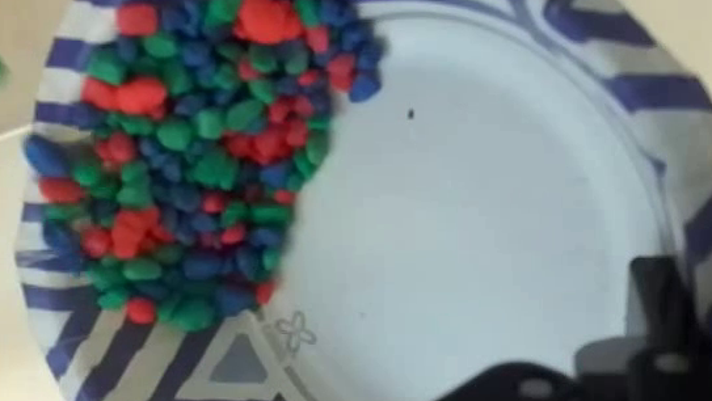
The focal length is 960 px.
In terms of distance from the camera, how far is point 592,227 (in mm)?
186

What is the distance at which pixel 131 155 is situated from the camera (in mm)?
205

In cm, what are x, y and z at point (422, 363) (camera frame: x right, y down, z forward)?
(1.5, 3.7, 21.9)

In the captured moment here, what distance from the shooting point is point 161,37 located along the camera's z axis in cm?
19.1

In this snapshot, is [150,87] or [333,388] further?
[333,388]

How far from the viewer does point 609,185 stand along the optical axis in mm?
181

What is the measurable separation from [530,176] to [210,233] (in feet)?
0.237

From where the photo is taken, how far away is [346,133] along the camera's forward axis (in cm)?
21.4

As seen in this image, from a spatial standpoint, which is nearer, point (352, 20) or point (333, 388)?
point (352, 20)

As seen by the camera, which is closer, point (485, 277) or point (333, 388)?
point (485, 277)

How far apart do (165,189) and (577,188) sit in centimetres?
8.6

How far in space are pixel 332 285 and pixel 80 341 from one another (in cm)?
5.4

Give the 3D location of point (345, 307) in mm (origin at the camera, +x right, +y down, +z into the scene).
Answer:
(-2, 25, 225)

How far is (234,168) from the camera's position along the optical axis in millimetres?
213

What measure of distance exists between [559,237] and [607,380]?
0.229ft

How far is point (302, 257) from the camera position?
0.226 metres

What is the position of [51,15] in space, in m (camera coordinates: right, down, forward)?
(-0.067, -0.041, 0.230)

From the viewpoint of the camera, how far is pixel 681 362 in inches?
4.61

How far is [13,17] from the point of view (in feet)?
0.763

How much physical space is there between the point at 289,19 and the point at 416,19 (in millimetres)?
25

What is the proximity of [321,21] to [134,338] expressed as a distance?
0.264 ft
